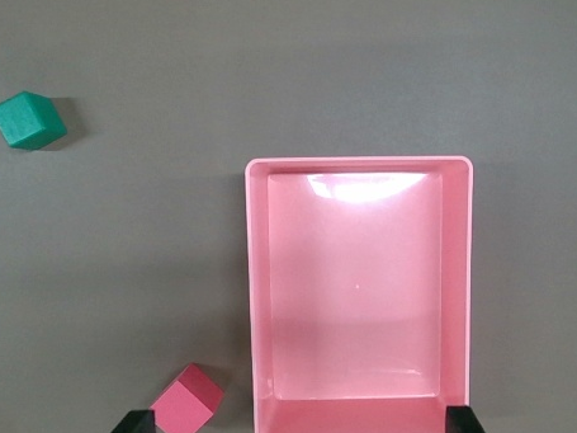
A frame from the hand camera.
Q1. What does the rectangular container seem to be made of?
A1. Smooth, shiny plastic

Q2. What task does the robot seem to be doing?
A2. It seems to be picking up blocks, perhaps to put them in the bin.

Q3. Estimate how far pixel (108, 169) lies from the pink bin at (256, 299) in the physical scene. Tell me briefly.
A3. About 259 millimetres, straight-line.

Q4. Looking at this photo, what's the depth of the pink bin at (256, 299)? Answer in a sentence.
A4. The camera is 550 millimetres from the pink bin at (256, 299).

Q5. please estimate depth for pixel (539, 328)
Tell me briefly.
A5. About 603 millimetres from the camera.

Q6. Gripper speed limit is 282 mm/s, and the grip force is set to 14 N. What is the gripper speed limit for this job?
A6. 282 mm/s

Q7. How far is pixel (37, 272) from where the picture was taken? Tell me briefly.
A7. About 659 millimetres from the camera.

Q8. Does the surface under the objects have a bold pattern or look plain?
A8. Plain grey, no bold pattern

